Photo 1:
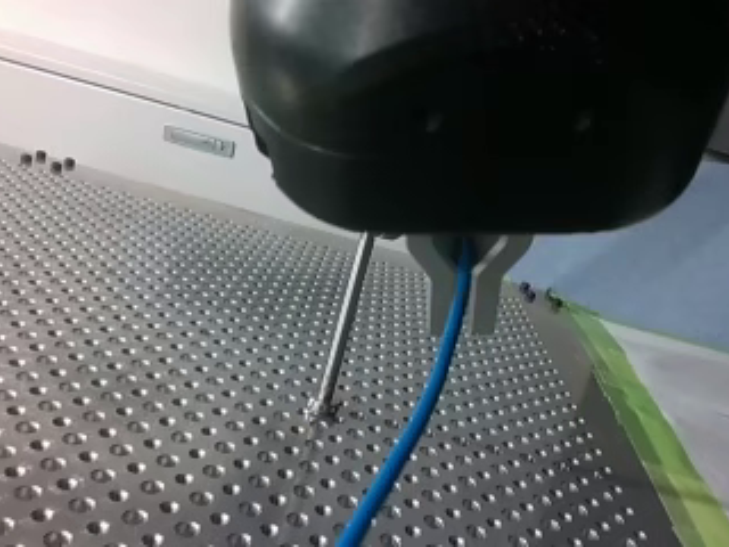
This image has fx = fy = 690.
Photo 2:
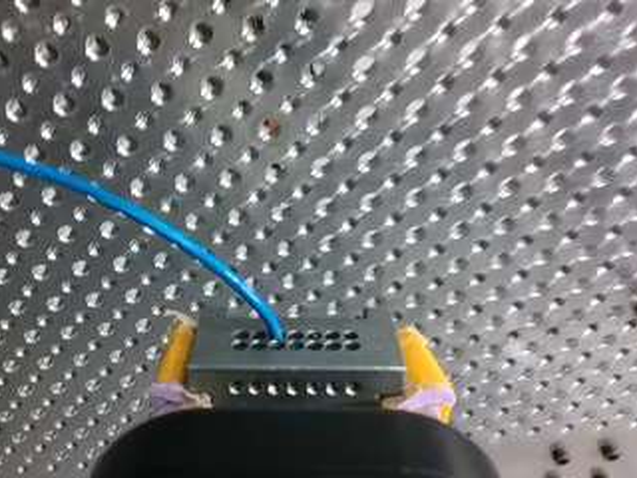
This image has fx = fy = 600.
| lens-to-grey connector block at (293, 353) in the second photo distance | 0.117 m. |
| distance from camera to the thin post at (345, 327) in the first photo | 0.366 m. |
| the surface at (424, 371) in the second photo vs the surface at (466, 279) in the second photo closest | The surface at (424, 371) in the second photo. |
